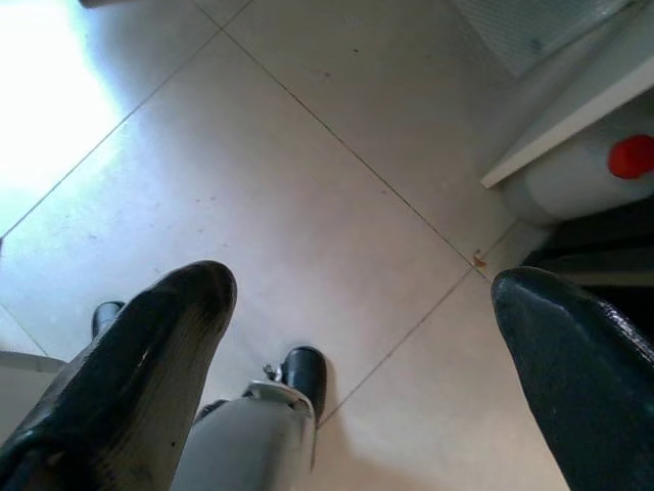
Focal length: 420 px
### Please compute the straight-line distance between the red cap at x=635, y=157 and point x=13, y=222. (in inches) Format: JSON
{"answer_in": 34.3}

### Quick one: how much further out is point x=29, y=69 than the red cap at x=635, y=157 in inches? Format: JSON
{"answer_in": 9.8}

### Find how much deeper point x=540, y=141 is than point x=214, y=329 in this image. (in inches) Format: JSON
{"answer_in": 17.3}

### Say the depth of point x=353, y=129. (in inches) Format: JSON
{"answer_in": 26.6}

### Range to point x=513, y=146 in inches? Format: JSON
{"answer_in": 25.7}

### Let me know the depth of point x=288, y=261. (in inches) Format: JSON
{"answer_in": 25.9}

